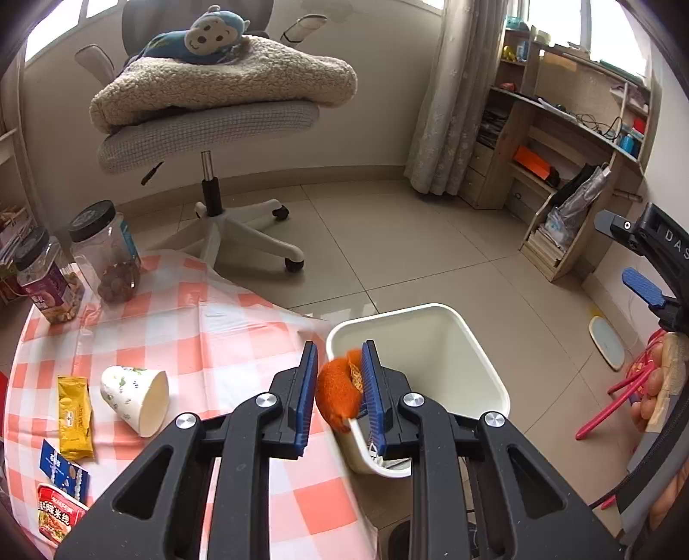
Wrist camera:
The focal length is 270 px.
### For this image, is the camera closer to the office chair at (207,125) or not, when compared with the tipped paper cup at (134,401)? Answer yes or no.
no

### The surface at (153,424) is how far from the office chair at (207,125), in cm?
roughly 45.8 cm

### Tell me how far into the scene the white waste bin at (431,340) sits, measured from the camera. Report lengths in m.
It's roughly 0.447 m from the lens.

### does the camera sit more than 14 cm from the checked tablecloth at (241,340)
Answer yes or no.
yes

